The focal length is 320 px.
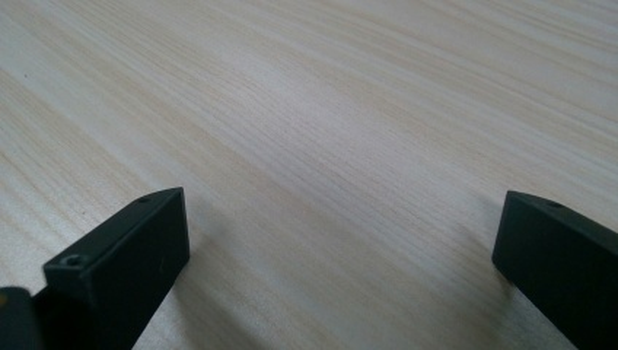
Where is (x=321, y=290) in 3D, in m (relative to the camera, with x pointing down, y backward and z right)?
(0.034, -0.093, 0.004)

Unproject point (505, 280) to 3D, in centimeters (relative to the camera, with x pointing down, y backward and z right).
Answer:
(3.2, -9.4, 5.9)

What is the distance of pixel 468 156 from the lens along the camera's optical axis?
4.43 inches

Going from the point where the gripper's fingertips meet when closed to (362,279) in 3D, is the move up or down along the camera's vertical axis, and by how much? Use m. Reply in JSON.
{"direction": "down", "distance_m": 0.024}

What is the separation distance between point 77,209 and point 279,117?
0.075 m

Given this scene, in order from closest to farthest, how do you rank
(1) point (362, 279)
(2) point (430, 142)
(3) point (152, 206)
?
(3) point (152, 206), (1) point (362, 279), (2) point (430, 142)

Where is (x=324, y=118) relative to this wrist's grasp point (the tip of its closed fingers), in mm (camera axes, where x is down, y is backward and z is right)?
(-28, -8, -3)

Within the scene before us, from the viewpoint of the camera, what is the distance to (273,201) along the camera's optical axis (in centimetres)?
10.5

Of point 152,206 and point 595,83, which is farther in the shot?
point 595,83

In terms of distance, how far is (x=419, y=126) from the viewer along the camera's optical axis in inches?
4.66

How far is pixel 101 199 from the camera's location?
0.345ft

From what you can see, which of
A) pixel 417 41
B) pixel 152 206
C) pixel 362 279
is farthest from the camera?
pixel 417 41

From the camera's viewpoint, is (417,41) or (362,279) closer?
(362,279)

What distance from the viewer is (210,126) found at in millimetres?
119

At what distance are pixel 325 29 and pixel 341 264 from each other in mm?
104

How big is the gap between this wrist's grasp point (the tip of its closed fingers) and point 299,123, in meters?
0.029

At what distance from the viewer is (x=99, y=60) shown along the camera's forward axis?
5.27 inches

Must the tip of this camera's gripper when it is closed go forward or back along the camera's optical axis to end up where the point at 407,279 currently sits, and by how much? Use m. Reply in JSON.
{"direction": "back", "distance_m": 0.018}

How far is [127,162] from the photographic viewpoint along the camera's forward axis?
0.112 m

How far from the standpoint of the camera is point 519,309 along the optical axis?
0.090m

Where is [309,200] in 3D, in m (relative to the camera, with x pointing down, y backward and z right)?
(0.008, -0.105, 0.000)

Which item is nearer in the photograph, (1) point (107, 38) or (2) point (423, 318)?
(2) point (423, 318)

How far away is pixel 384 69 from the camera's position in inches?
5.18

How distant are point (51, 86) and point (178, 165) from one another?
0.069 meters

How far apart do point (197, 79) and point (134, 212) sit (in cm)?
7.7

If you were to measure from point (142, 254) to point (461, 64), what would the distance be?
0.443ft

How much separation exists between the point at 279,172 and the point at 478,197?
68mm
